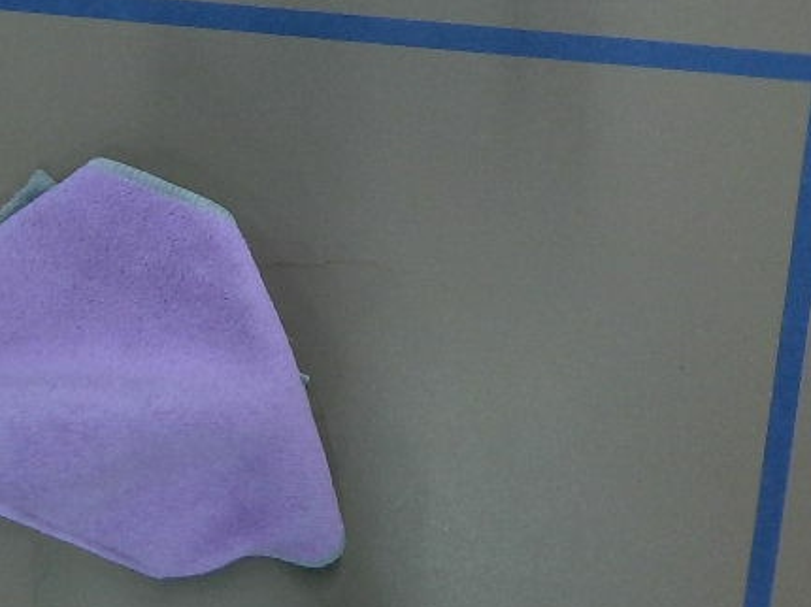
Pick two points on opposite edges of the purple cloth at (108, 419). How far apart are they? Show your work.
Physical size ≈ 16.0 cm
Edges: (36, 178), (156, 577)
Size in pixels = sqrt((156 - 36)^2 + (577 - 178)^2) = 417 px
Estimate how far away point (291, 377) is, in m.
0.317
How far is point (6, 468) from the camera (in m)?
0.264
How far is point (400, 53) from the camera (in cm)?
33.6
